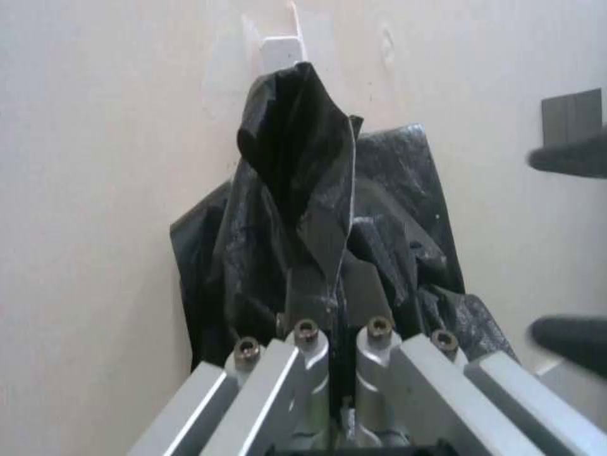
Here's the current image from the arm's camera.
Query: Tell me the distance from the viewpoint to the point at (263, 45). Use metres. Format: JSON
Result: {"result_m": 0.325}
Query: Depth reading at the point at (100, 434) in metres? Format: JSON
Result: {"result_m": 0.289}
Query: Estimate the camera's range to the point at (100, 233). Use metres. Format: JSON
Result: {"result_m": 0.279}
